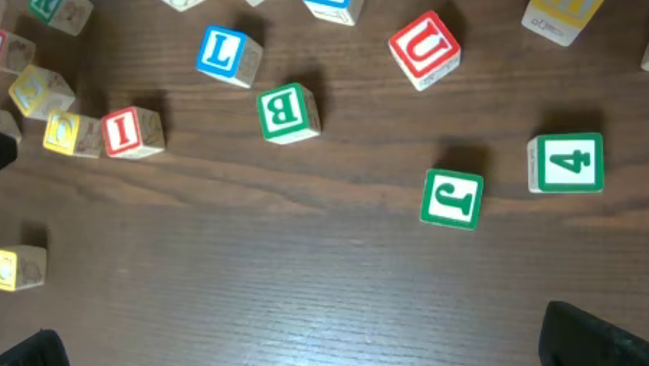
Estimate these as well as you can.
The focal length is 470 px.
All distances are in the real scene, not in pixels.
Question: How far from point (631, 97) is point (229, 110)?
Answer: Roughly 245 mm.

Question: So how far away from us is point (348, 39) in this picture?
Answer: Depth: 312 mm.

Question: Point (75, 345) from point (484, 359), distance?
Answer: roughly 307 mm

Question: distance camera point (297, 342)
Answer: 315 mm or so.

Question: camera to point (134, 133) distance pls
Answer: Depth: 316 mm.

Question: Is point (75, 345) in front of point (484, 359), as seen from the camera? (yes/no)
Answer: no

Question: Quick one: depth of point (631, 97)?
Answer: About 271 mm.

